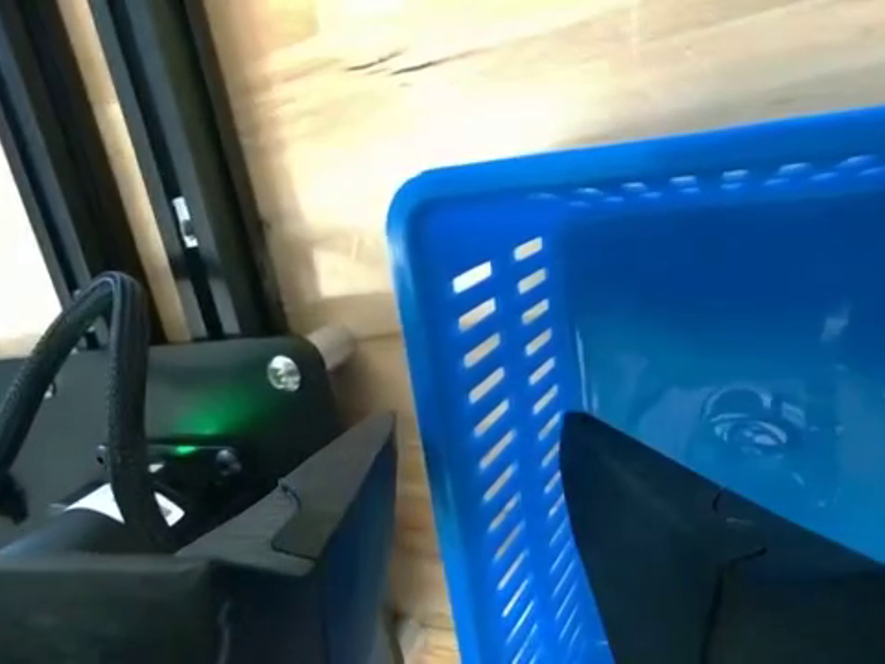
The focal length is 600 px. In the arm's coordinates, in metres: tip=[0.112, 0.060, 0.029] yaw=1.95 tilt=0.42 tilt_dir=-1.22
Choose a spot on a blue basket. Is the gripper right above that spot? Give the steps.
Blue basket: pixel (727, 351)
Where the gripper would land: (493, 438)
Error right in the image ≈ 0.039 m
Error up in the image ≈ 0.007 m
Image right, in the arm's axes = (cos(yaw), sin(yaw)) = (cos(1.95), sin(1.95)) = (-0.370, 0.929)
Image up, in the arm's axes = (-sin(yaw), cos(yaw)) = (-0.929, -0.370)
Move = error right · image right + error up · image up = 0.039 · (-0.370, 0.929) + 0.007 · (-0.929, -0.370) = (-0.021, 0.034) m
Goal = tip + move = (0.112, 0.060) + (-0.021, 0.034) = (0.091, 0.094) m
Distance to move = √((-0.021)² + 0.034²) = 0.040 m
Lined up (within 0.02 m)? 0.040 ≥ 0.02, so no
